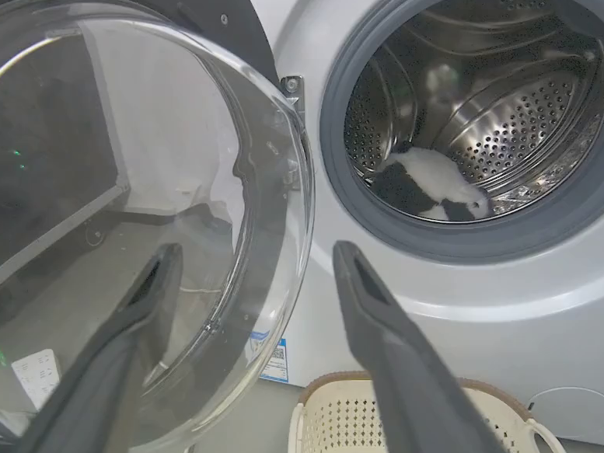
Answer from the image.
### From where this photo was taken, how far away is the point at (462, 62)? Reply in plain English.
The distance between the lens and the point at (462, 62) is 0.730m.

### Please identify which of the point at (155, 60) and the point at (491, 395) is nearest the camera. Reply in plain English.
The point at (155, 60) and the point at (491, 395) differ in depth, and the closer of them is the point at (155, 60).

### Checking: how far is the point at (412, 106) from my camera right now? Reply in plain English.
The depth at the point at (412, 106) is 0.781m.

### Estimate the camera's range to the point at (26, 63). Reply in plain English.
The distance from the camera to the point at (26, 63) is 0.178m.

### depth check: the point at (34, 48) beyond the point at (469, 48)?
No

